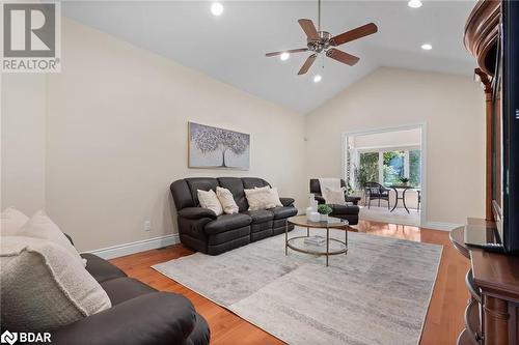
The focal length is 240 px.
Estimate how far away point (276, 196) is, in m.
4.609
